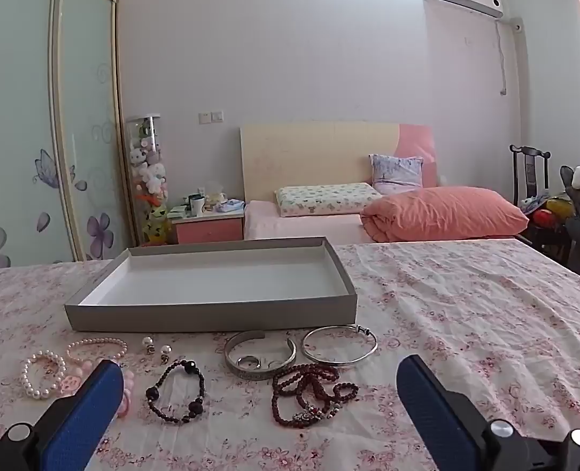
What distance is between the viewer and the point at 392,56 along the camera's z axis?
2227 mm

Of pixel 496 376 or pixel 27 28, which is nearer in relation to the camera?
pixel 496 376

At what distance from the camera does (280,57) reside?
215.5cm

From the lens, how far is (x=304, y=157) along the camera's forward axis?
2.293 meters

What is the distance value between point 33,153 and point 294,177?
1.668 meters

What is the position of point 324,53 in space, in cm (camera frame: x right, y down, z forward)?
(28.1, -135.5, 217.8)

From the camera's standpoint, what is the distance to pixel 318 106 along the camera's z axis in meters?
2.280

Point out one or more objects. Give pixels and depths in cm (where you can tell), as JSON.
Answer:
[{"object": "worktop", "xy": [449, 347], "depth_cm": 27.5}, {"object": "open silver cuff", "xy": [260, 353], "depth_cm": 29.0}, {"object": "bed", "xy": [315, 224], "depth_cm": 179.9}, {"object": "dark bead bracelet", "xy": [177, 395]}, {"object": "white pearl bracelet", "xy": [44, 375]}, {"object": "shallow grey tray", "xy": [208, 317], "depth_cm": 31.3}]

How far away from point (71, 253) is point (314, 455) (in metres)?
1.722

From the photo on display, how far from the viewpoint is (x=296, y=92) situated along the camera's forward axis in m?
2.237

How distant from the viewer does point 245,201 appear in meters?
2.310

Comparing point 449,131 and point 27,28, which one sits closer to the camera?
point 27,28

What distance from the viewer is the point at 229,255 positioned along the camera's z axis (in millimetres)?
507

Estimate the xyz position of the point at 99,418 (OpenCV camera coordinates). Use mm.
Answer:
(-54, 52, 73)

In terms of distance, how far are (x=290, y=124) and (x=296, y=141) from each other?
131 mm

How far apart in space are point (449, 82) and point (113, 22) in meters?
2.682

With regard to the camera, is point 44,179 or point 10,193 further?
point 44,179

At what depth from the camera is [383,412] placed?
21.0 cm
